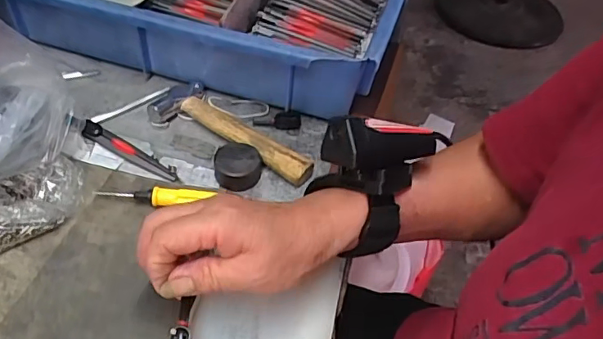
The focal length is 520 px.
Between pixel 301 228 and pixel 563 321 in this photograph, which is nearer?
pixel 563 321

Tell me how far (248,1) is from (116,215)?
10.03 inches

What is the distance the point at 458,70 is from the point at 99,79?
142.2cm

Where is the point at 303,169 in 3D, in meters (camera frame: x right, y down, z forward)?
(0.000, 0.000, 0.427)

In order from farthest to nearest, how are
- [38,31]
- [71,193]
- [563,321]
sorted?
[38,31], [71,193], [563,321]

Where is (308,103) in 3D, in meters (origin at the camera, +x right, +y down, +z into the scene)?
(0.005, -0.061, 0.483)

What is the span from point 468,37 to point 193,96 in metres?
1.592

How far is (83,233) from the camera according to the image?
377 millimetres

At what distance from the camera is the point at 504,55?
179.7 centimetres

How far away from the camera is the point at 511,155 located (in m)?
0.337

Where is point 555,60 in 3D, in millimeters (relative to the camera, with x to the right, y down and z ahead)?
(830, -361, 1822)

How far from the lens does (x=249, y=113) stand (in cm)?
50.0

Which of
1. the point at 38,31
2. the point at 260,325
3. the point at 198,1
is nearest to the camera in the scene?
the point at 260,325

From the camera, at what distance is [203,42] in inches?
17.69

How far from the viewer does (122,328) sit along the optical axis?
332 mm

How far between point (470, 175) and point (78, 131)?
324mm

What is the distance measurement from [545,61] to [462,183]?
1.649 m

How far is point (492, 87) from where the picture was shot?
166.8 cm

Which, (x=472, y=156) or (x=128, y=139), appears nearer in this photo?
(x=472, y=156)

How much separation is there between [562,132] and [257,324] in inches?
8.56

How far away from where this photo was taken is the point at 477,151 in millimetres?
373

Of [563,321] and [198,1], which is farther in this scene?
[198,1]

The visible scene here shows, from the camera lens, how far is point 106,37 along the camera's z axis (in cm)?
48.7
